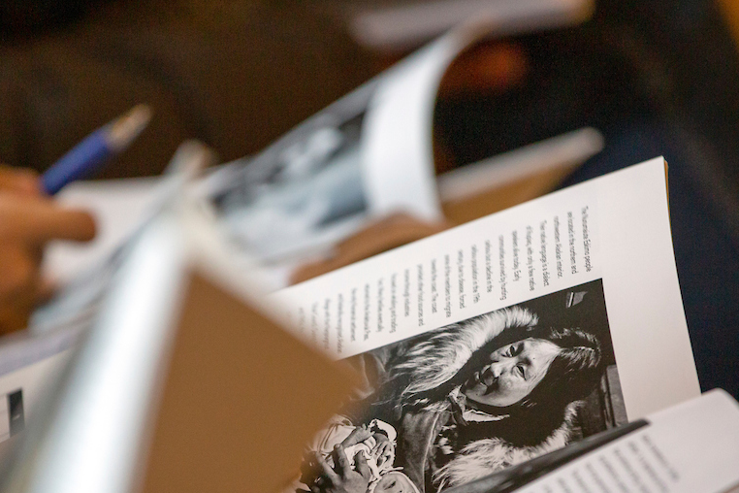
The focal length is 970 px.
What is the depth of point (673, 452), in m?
0.329
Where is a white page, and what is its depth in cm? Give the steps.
Position in the image: (525, 273)
Edge pixels: (270, 297), (675, 273)
Span in pixels = √((675 - 270)² + (297 - 273)²) = 406 px
True span ≈ 14.8 cm
Distance from the camera = focal length × true span / span in pixels = 970 × 14.8 / 406 = 35.4 cm
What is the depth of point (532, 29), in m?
0.755
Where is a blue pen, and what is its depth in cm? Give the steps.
Position in the image: (95, 149)
Edge pixels: (42, 188), (151, 109)
Span in pixels = √((151 - 42)² + (188 - 109)²) = 135 px
True span ≈ 8.0 cm
Distance from the camera = focal length × true span / span in pixels = 970 × 8.0 / 135 = 57.5 cm
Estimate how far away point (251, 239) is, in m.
0.561
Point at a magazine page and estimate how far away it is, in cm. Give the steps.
Position in the image: (341, 163)
Edge pixels: (237, 241), (473, 35)
Span in pixels = √((473 - 237)² + (241 - 35)²) = 313 px
True span ≈ 17.6 cm
Distance from the camera = focal length × true span / span in pixels = 970 × 17.6 / 313 = 54.5 cm
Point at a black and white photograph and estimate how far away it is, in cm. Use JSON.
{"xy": [447, 420], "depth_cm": 35.2}
